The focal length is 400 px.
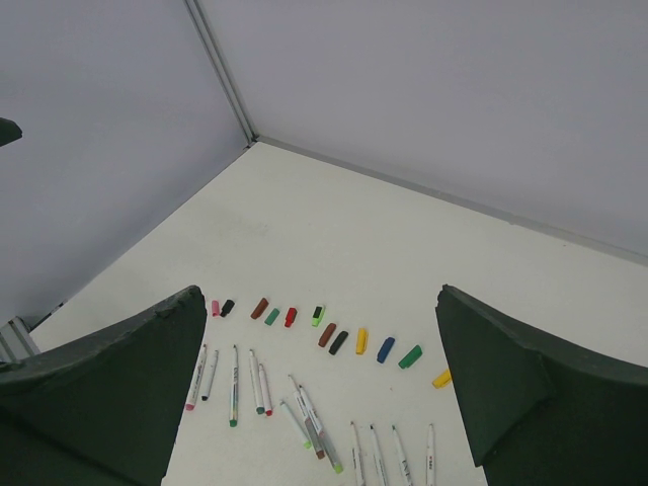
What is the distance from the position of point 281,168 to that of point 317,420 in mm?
622

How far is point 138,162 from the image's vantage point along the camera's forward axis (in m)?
0.940

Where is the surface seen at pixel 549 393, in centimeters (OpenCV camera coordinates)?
(4.3, 2.8, 7.5)

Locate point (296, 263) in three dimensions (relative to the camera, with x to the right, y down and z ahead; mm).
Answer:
(-57, 35, 764)

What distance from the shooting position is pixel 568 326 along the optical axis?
0.564 metres

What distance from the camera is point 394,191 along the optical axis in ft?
2.729

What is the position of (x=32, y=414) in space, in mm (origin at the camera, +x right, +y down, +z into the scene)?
(-45, 26, 61)

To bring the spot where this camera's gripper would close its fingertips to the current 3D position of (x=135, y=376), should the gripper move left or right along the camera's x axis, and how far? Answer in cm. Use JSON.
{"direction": "left", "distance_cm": 4.4}

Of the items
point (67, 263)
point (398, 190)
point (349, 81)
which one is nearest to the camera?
point (349, 81)

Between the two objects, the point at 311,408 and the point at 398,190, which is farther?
the point at 398,190

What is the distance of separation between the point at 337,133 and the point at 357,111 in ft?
0.318

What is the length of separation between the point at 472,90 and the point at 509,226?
24.8cm

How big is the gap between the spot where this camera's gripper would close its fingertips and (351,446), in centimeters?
45.5

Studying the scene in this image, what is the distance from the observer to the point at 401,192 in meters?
0.827

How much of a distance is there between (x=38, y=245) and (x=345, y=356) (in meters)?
0.712

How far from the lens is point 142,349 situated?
96mm

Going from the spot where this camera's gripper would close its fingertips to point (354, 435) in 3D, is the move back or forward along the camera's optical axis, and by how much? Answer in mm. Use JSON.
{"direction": "forward", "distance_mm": 383}

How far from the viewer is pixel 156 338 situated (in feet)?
0.342

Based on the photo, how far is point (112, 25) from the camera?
794mm

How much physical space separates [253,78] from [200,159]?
262 mm

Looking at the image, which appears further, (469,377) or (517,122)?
(517,122)

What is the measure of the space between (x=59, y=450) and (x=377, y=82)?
29.45 inches

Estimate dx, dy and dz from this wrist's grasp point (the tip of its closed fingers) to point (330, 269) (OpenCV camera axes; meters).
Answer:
(0.011, 0.027, 0.585)

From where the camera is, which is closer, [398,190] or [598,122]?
[598,122]

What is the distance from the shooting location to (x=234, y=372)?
0.637 meters

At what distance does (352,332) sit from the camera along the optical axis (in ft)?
2.096

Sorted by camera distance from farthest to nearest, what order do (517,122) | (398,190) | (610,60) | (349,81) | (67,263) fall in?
(67,263) > (398,190) > (349,81) > (517,122) > (610,60)
